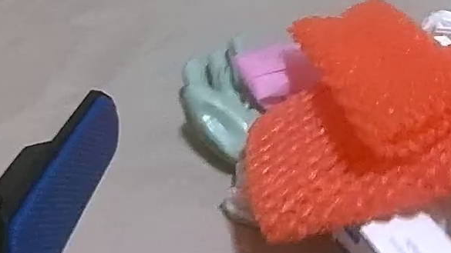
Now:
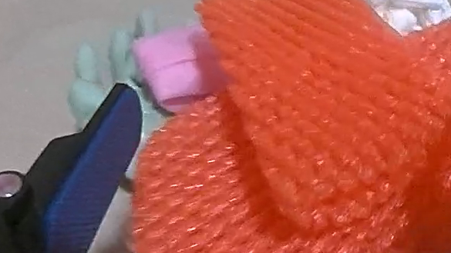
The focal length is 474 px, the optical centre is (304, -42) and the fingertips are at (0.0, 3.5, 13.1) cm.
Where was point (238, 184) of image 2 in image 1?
[328, 143]
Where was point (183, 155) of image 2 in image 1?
[285, 128]
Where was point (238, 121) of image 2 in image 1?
[330, 97]
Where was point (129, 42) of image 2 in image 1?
[226, 59]
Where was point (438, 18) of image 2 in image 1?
out of view
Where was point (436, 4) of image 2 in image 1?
out of view
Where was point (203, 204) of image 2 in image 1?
[302, 158]
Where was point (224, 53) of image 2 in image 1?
[316, 57]
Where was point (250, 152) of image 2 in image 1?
[339, 115]
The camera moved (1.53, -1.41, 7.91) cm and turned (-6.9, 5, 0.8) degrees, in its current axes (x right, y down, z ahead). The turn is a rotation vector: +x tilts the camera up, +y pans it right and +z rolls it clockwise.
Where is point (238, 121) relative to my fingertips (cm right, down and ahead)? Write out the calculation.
Match in image 1: (330, 97)
Lens distortion: small
Without the rotation = (330, 97) rotated by (6.9, -5, -0.8) degrees = (290, 37)
Shift in y = 37 - 121 = -84 px
Pixels from centre = 37 - (-42) = 79 px
Depth = (focal length * move down - pixels from centre * move ahead) / shift = (474 * (-1.41) - 79 * 7.91) / (-84) = (-668.34 - 624.89) / (-84) = -1293.23 / (-84) = 15.4 cm
Right of the camera ~ -2.3 cm
Down from the camera ~ 5.6 cm
Offset = (right, down, depth) - fingertips = (-2.3, 5.6, 15.4) - (0.0, 3.5, 13.1) = (-2.3, 2.1, 2.3) cm
Between the fingers? no
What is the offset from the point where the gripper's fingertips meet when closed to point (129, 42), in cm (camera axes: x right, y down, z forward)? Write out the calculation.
Match in image 1: (226, 59)
Lens distortion: too large to triangulate
Estimated depth ~ 27.0 cm
Right of the camera ~ -10.6 cm
Down from the camera ~ 5.1 cm
Offset = (right, down, depth) - fingertips = (-10.6, 5.1, 27.0) - (0.0, 3.5, 13.1) = (-10.6, 1.6, 13.9) cm
Between the fingers? no
